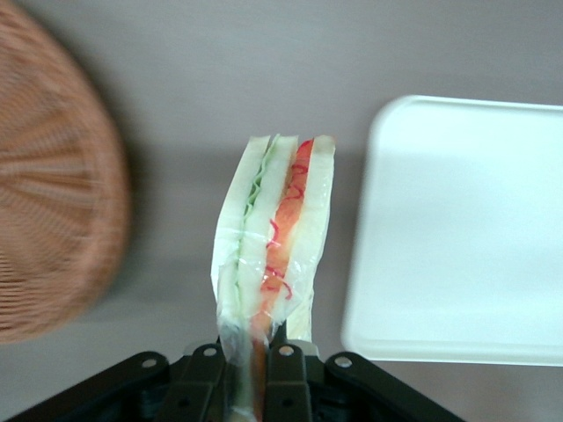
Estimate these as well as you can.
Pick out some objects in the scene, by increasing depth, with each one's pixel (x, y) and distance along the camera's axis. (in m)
1. brown wicker basket: [64, 208]; 0.298 m
2. white tray: [458, 253]; 0.332 m

